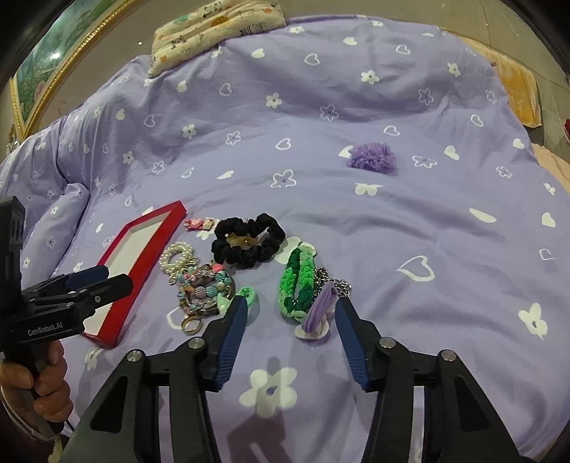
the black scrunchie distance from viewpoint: 9in
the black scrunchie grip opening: 2in
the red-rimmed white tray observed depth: 14in
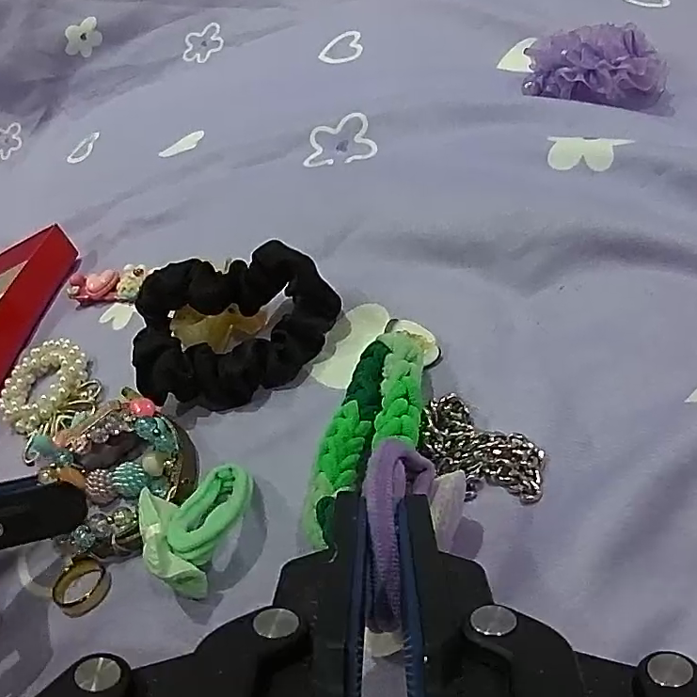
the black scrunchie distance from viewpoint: 8in
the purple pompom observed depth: 10in
